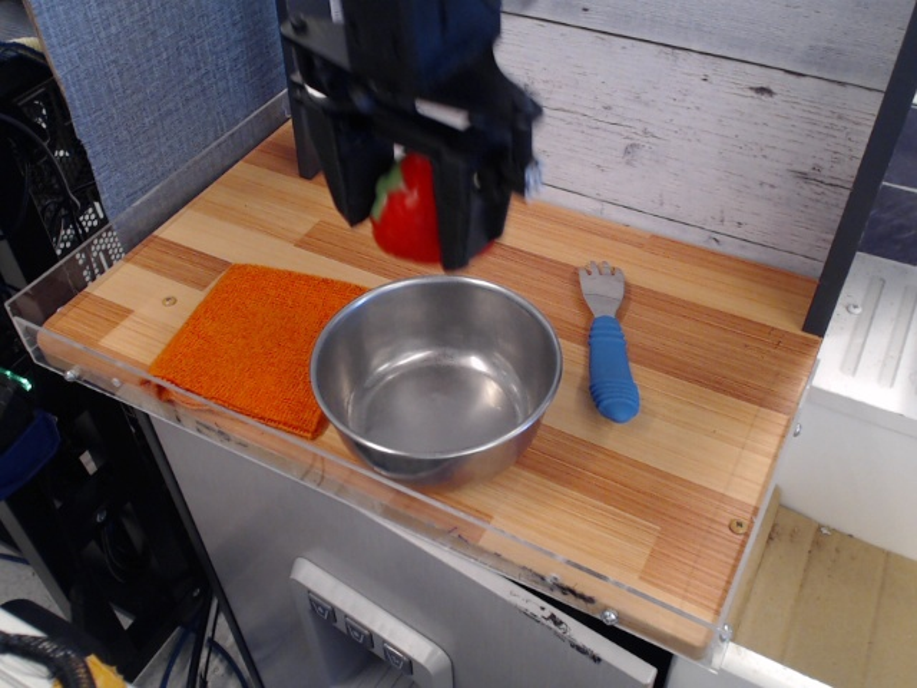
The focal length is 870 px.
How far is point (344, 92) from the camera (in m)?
0.30
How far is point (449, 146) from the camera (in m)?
0.27
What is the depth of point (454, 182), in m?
0.27
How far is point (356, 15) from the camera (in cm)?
25.7
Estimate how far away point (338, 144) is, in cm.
30.1
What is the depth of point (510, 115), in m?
0.25
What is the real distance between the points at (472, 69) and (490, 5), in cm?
2.3
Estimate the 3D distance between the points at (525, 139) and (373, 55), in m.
0.05
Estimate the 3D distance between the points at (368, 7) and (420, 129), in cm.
4.2
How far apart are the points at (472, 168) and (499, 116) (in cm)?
2.0
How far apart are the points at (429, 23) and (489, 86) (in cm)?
2.5
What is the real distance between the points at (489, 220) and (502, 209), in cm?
0.6
